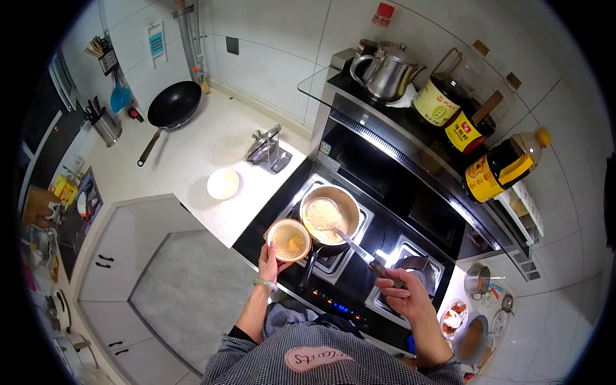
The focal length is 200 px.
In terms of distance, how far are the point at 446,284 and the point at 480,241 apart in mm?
302

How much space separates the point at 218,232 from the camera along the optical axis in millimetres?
654

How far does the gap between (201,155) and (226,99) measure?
38.7 cm

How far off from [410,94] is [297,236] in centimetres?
50.7

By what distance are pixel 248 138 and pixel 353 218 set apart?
587 mm

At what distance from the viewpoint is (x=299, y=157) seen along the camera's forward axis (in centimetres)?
82.6

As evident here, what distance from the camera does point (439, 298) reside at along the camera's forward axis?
2.327ft

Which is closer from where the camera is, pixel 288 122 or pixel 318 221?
pixel 318 221

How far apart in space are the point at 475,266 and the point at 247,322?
1061 mm

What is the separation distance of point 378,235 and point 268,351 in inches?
24.39

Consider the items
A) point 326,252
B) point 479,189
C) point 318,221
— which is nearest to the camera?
point 479,189

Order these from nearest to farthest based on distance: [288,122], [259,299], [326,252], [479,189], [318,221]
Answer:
[479,189]
[259,299]
[318,221]
[326,252]
[288,122]

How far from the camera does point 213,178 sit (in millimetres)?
640

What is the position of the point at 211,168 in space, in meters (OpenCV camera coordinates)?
(-0.449, -0.144, 0.736)

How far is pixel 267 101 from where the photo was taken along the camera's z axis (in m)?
0.843

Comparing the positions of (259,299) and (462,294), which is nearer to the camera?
(259,299)

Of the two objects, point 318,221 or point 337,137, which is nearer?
point 318,221

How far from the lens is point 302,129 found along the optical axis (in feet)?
2.763

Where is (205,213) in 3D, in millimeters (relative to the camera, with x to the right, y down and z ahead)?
(-434, 42, 668)

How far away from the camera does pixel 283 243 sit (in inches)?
21.63

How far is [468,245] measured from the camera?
2.723ft

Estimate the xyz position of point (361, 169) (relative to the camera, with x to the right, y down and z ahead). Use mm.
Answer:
(191, -150, 866)

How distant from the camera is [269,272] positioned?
0.466 meters
